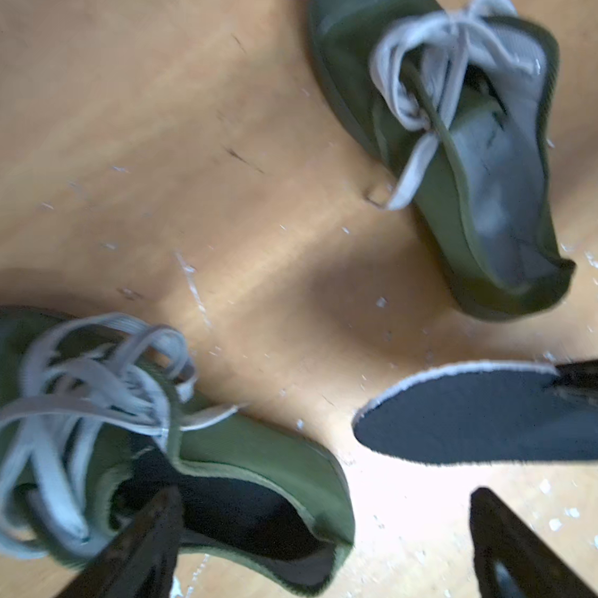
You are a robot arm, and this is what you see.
Laterally, the green shoe at pixel [83, 432] lies away from the gripper tips by 4in left.
The lateral shift required before the jaws line up with the insole at pixel [502, 406] is 4in right.
